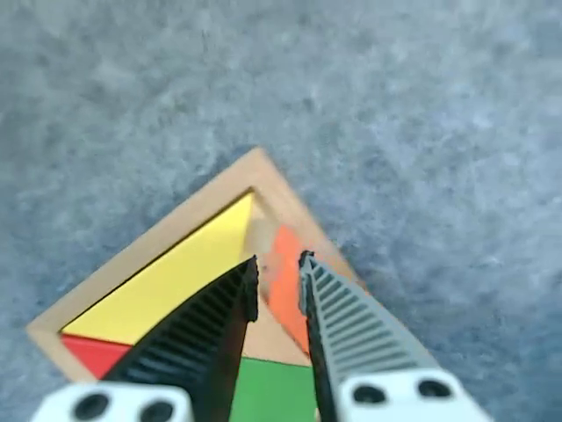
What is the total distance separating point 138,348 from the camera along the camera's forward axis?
0.289ft

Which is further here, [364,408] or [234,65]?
[234,65]

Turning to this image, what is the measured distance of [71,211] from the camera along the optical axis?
0.155 metres

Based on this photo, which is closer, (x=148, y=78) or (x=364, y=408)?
(x=364, y=408)

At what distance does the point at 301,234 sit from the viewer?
14.6 cm

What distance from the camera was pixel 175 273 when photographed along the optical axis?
15.0 centimetres

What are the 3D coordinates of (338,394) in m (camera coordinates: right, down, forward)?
(0.011, 0.034, 0.074)

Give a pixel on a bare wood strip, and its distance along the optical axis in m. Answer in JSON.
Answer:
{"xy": [261, 230], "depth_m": 0.148}

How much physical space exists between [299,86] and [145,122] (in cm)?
5.8

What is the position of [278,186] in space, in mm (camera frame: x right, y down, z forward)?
(-1, -8, 142)

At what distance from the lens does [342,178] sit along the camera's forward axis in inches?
5.75

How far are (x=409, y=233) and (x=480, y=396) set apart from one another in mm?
78

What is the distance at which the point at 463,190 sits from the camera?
144 mm

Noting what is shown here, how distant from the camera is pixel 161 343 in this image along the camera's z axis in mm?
90

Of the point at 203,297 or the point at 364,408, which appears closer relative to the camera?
the point at 364,408

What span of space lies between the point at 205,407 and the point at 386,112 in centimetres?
10.8

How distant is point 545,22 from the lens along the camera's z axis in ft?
0.426

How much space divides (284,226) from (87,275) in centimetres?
8.4
